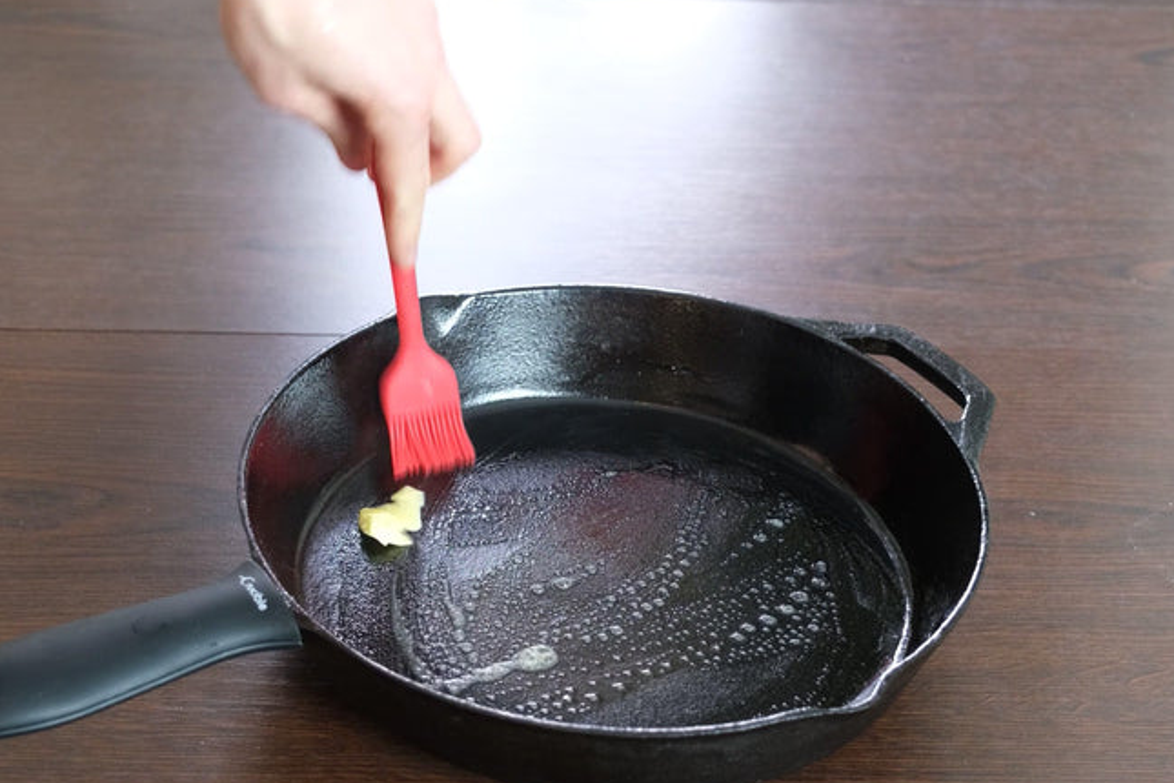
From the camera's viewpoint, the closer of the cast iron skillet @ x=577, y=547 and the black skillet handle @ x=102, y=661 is the black skillet handle.
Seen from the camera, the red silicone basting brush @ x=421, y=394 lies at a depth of 106.7 cm.
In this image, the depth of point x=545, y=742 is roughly 88.3 cm.
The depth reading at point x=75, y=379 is 113.3 cm.
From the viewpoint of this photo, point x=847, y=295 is 121.7 cm away.
